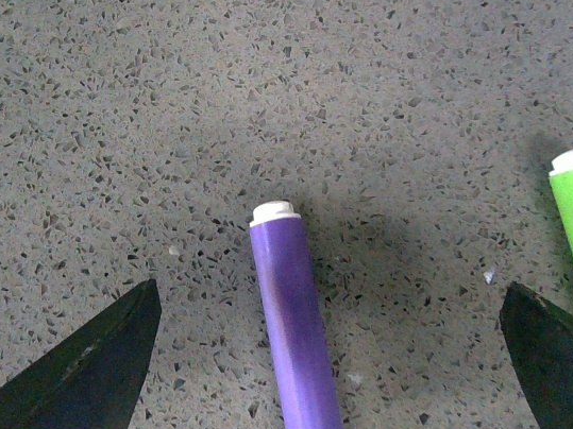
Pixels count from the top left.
What's the difference between how far point [378, 55] is and how far point [291, 337] is from the camera?
Just about 2.6 centimeters.
what is distance of point [458, 31] to the camera
Approximately 14.5 centimeters.
Taking 7.3 centimeters as the threshold, is point [232, 229] beyond it from the camera?
Yes
Nearer to camera: point [122, 71], or point [272, 246]?
Should be point [272, 246].
From where this photo was taken, how far away is point [77, 305]?
Around 13.3 centimeters.
